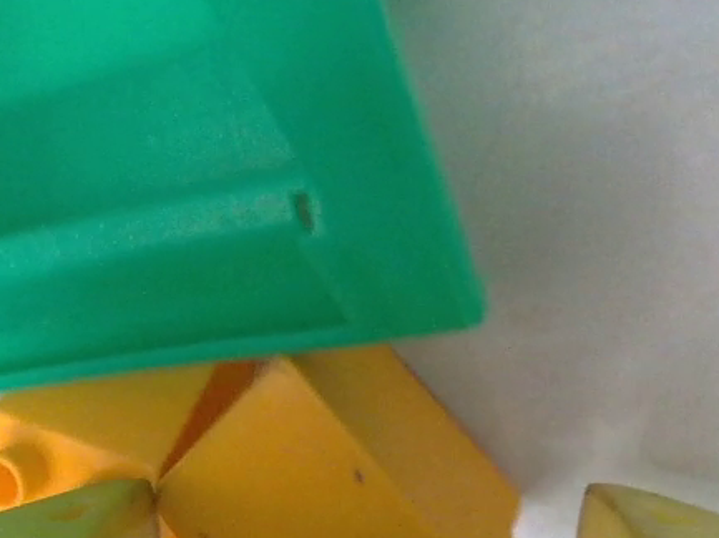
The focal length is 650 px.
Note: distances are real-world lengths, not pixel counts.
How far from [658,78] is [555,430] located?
0.056m

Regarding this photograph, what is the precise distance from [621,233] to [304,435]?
56mm

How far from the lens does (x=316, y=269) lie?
7.1cm

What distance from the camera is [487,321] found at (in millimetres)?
106

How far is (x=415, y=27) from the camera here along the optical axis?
10.3 centimetres

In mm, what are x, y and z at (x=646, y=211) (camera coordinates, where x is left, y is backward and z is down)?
(-43, -97, -9)

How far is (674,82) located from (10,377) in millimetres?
104

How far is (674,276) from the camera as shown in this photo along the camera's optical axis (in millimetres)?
97

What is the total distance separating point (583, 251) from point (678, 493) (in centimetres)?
4.1

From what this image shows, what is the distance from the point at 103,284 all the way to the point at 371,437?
0.127 feet

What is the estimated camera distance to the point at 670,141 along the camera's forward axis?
9.5cm

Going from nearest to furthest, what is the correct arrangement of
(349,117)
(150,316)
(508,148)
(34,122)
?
(349,117) → (150,316) → (508,148) → (34,122)

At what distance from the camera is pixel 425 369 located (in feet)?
0.359

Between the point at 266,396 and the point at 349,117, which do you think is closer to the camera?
the point at 349,117

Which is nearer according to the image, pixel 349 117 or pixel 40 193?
pixel 349 117

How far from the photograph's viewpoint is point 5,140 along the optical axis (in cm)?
12.5

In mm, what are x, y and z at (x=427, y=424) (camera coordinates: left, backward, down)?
(-10, -99, 24)

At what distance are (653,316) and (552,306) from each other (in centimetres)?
1.5

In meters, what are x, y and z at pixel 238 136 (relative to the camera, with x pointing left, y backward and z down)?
(0.021, -0.111, -0.022)

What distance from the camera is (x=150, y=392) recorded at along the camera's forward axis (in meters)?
0.102

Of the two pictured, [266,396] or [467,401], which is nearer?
[266,396]

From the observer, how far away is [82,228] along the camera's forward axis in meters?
0.071

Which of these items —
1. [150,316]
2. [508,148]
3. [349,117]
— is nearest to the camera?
[349,117]
